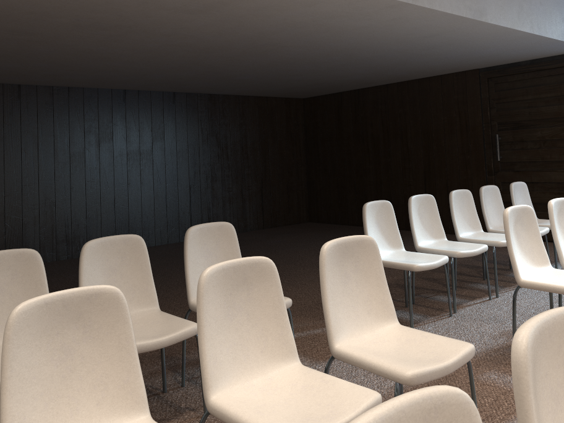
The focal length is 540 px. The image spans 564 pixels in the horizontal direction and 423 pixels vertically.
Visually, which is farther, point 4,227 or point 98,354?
point 4,227

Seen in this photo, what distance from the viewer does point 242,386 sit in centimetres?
207

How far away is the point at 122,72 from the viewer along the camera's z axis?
6.69 metres

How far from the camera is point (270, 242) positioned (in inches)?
337

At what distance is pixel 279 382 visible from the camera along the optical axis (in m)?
2.11

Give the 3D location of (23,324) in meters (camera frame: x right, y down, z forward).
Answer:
(-0.75, 0.32, 1.66)

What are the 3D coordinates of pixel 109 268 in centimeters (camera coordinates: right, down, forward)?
(-93, 30, 304)

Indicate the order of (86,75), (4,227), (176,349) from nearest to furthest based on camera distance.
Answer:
(176,349)
(86,75)
(4,227)

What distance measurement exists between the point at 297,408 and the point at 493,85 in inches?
269

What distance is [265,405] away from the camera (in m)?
1.93

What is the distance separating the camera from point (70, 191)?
7.90 metres

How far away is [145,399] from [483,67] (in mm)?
7104

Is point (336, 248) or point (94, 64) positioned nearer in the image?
point (336, 248)

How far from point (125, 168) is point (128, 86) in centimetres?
128

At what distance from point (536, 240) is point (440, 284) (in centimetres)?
179

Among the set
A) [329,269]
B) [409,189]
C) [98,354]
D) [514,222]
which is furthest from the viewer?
[409,189]

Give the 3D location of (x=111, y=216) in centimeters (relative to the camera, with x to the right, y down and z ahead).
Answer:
(-256, 5, 829)

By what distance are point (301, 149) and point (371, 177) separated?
1784mm

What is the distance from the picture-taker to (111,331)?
1847 millimetres

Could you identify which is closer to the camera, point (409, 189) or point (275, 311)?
point (275, 311)

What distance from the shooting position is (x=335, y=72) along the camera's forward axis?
7418 millimetres

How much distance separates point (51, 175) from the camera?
7.71 m

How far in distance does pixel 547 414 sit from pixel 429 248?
135 inches
